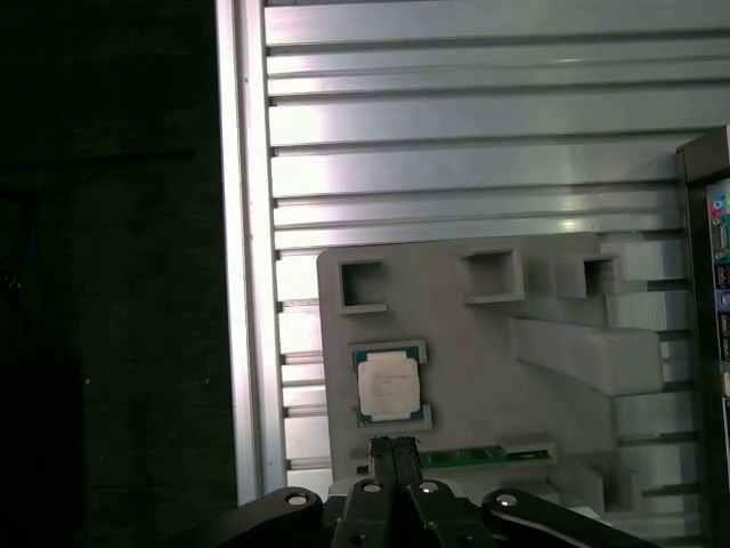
How far does the holder block at [479, 355] sit from the green memory stick at [467, 458]? Use m.
0.074
camera to the cpu at [390, 383] distance pls
Use m.
0.323
From where this photo was taken, how far away is the holder block at [479, 355]? Use m.
0.341
